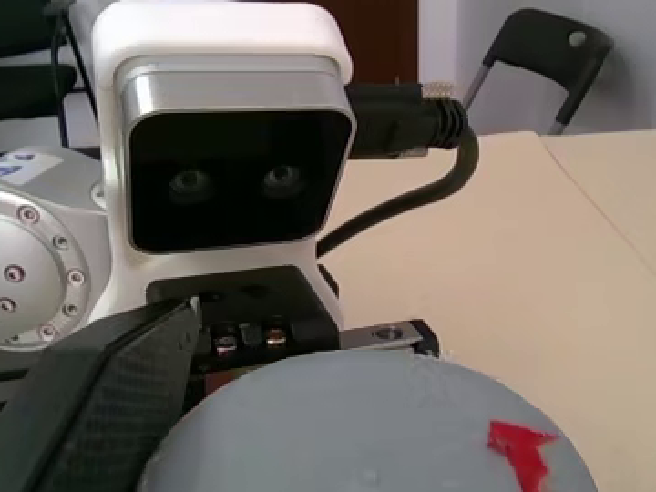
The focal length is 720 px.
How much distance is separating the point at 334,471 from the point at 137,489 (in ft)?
0.067

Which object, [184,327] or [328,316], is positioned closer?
[184,327]

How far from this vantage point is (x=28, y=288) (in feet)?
0.769

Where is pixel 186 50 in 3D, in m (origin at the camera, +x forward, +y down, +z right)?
(0.134, -0.036, -0.025)

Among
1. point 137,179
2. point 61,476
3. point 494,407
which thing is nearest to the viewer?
point 61,476

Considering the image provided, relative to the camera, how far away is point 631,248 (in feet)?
1.649

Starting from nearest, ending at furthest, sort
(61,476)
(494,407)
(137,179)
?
1. (61,476)
2. (494,407)
3. (137,179)

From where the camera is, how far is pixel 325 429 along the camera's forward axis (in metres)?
0.080

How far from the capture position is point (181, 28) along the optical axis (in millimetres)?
135

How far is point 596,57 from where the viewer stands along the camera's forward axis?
1.103 m

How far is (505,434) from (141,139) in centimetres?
8.3

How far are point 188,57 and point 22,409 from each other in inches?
3.31

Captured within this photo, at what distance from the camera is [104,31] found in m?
0.135

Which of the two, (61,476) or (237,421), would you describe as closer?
(61,476)

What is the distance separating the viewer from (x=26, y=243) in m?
0.228

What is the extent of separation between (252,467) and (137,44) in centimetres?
8.4

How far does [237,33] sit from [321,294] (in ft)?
0.221

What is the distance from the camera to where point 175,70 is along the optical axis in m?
0.132

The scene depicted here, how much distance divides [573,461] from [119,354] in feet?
0.160

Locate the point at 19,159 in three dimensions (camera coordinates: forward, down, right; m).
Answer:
(0.239, -0.028, -0.098)

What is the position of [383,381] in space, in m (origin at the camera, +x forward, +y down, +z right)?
(0.086, 0.016, 0.007)

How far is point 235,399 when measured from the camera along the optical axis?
8.6 centimetres
